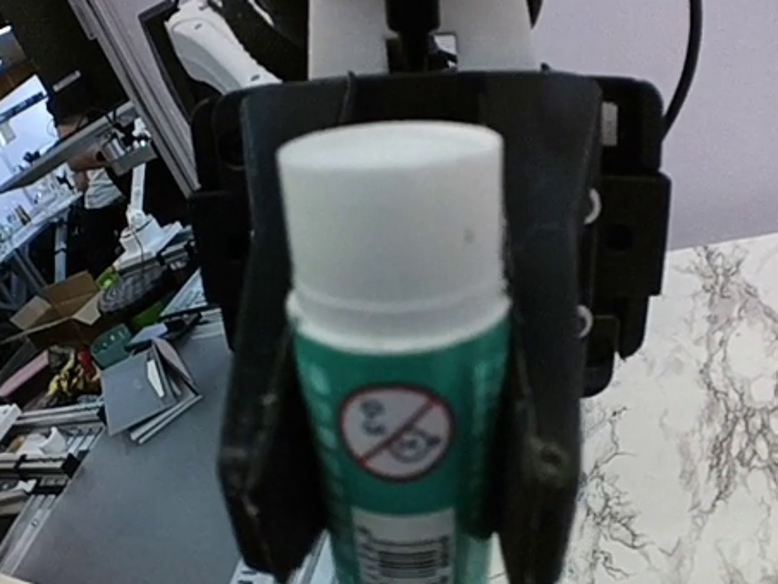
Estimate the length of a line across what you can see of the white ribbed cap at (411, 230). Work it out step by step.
True size ≈ 1.6 cm
Endpoints: (289, 236), (501, 227)
Size in the image = √((501 − 289)² + (236 − 227)²) = 212 px
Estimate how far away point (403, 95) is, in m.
0.10
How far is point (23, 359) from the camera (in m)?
2.88
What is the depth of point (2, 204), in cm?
323.4
